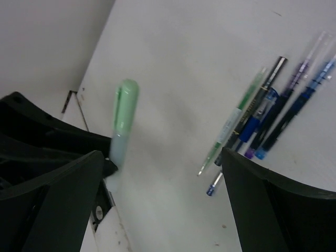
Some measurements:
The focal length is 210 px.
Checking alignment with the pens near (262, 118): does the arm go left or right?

Right

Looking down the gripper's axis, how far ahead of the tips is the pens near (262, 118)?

About 6.9 cm

